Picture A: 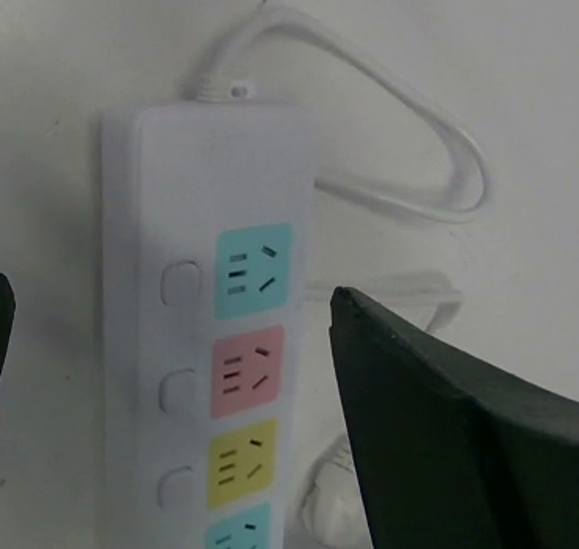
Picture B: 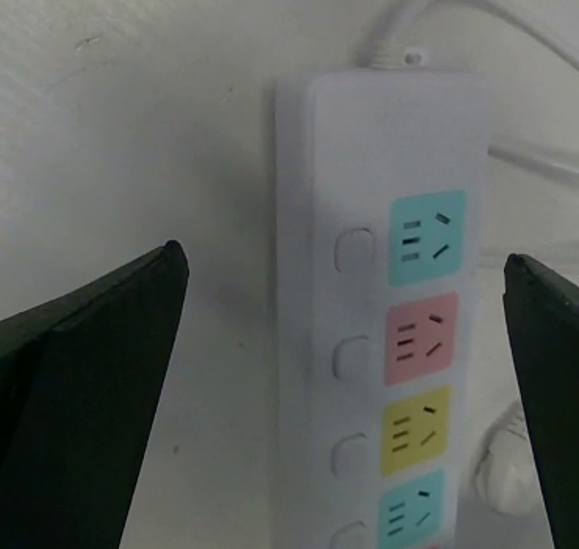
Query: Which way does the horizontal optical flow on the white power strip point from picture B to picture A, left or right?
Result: left
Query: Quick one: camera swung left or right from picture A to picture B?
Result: left
